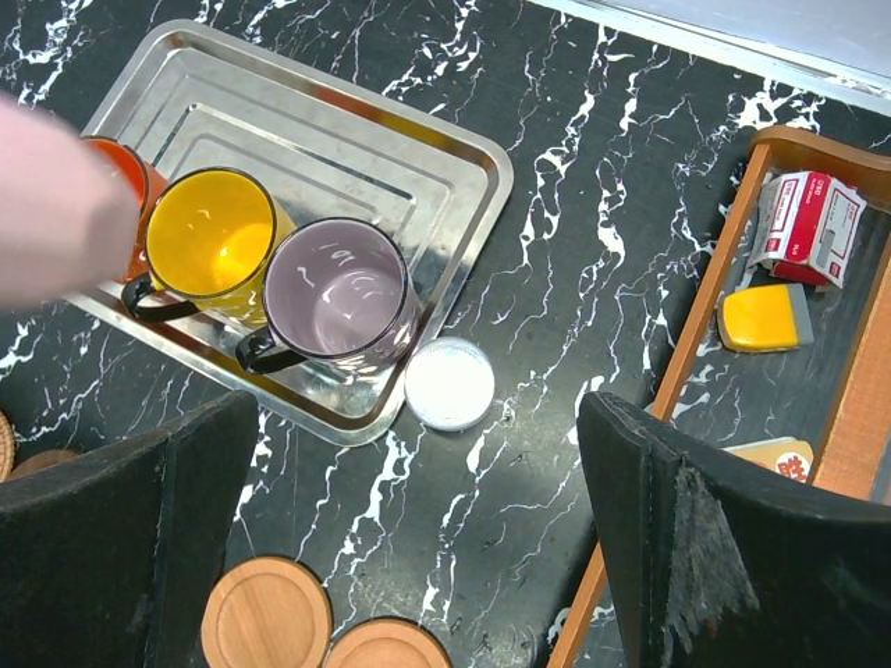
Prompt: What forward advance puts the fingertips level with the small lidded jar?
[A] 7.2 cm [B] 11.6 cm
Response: B

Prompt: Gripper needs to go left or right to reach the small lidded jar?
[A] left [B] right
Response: B

